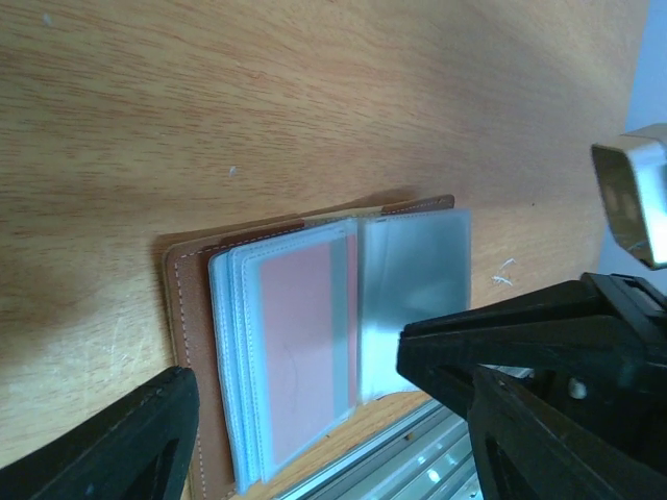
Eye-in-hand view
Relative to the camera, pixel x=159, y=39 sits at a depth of 11 centimetres.
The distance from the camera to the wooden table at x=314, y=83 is 16 centimetres.
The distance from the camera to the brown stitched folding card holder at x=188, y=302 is 13 centimetres.
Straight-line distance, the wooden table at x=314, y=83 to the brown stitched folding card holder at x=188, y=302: 9 centimetres.
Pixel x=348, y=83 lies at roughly 17 centimetres from the camera.
